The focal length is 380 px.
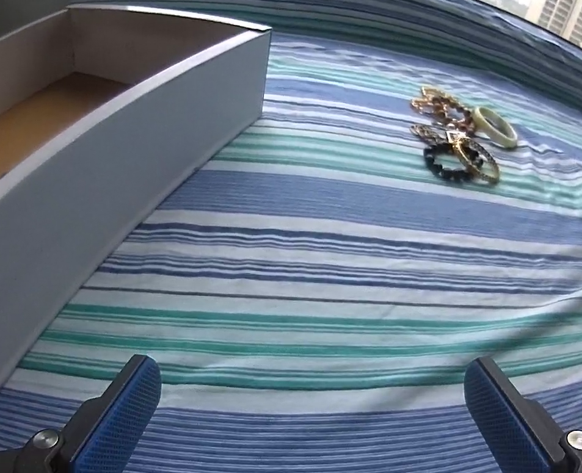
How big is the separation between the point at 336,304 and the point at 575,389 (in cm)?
20.4

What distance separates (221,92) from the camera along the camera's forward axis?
0.974ft

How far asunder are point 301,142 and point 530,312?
263 millimetres

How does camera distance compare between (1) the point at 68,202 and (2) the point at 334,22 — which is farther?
(2) the point at 334,22

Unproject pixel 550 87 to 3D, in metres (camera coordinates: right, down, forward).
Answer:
(0.575, -0.344, 0.651)

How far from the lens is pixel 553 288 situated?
0.913 ft

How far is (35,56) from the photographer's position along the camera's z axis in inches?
14.32

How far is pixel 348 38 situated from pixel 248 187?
0.468 meters

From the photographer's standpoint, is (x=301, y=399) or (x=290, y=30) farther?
(x=290, y=30)

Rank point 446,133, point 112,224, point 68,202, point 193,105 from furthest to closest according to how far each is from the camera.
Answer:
point 446,133 → point 193,105 → point 112,224 → point 68,202

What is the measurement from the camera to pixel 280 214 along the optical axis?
29.4 centimetres

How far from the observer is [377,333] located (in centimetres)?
23.3

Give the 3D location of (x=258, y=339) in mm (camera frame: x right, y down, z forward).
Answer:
(-20, 62, 221)

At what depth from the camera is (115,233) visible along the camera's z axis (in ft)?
0.802

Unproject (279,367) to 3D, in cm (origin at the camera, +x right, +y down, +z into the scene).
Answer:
(-0.7, 7.5, 20.9)

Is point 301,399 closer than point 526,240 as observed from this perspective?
Yes

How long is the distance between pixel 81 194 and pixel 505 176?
16.56 inches

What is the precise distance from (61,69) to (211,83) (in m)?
0.312

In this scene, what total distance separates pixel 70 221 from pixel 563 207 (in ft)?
1.617

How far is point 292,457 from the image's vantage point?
17.4cm

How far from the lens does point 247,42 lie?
11.58 inches

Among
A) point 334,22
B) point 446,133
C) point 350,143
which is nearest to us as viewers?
point 350,143

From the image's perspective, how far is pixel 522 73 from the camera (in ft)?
2.104
